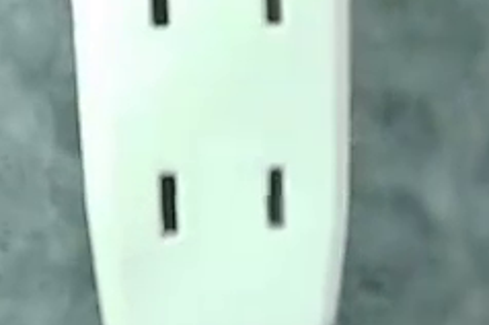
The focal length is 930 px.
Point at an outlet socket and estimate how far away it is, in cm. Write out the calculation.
Position in the image: (208, 130)
Endpoints: (81, 149), (348, 149)
Span in the image = 348 − 81 = 267 px
Real span ≈ 3.0 cm
Depth = focal length × real span / span in the image = 930 × 3.0 / 267 = 10.4 cm
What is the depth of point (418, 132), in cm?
12.8
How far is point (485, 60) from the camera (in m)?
0.127
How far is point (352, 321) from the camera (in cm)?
13.1
